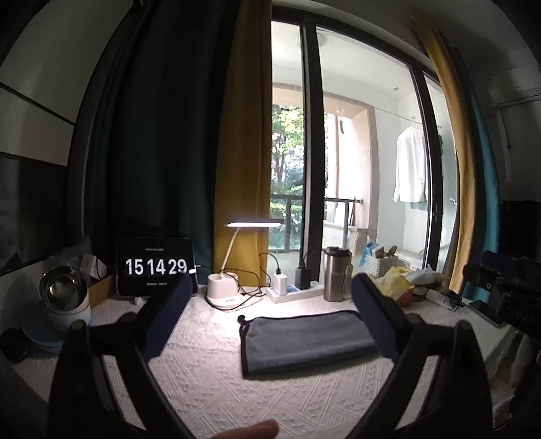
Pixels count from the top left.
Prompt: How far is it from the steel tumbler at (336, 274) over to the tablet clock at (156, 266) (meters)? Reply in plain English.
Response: Going straight from the steel tumbler at (336, 274) to the tablet clock at (156, 266) covers 0.53 m.

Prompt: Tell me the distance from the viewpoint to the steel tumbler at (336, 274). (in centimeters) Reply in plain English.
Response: The distance between the lens and the steel tumbler at (336, 274) is 57 cm.

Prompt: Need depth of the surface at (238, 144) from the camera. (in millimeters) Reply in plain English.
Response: The range from the camera to the surface at (238, 144) is 570 mm.

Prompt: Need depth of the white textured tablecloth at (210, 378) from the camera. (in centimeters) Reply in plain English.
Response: The white textured tablecloth at (210, 378) appears at a camera distance of 26 cm.

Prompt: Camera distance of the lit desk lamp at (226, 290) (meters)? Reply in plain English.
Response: The lit desk lamp at (226, 290) has a depth from the camera of 0.57 m.

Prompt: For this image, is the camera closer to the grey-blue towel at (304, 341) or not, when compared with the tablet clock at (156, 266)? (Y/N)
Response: Y.

